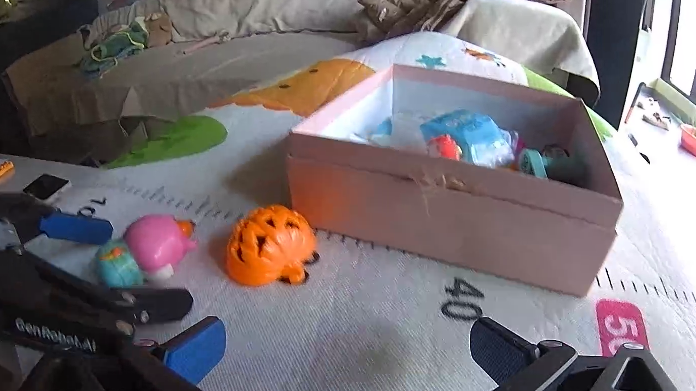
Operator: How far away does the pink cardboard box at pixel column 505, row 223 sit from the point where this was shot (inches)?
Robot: I'd estimate 7.4 inches.
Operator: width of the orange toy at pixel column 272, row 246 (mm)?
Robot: Looks like 53 millimeters.
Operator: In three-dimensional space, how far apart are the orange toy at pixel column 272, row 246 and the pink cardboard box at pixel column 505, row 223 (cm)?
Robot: About 12.8 centimeters.
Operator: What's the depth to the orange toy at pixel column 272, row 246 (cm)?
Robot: Estimated at 20.7 centimeters.
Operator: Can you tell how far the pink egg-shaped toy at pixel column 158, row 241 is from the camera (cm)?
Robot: Around 20.5 centimeters.
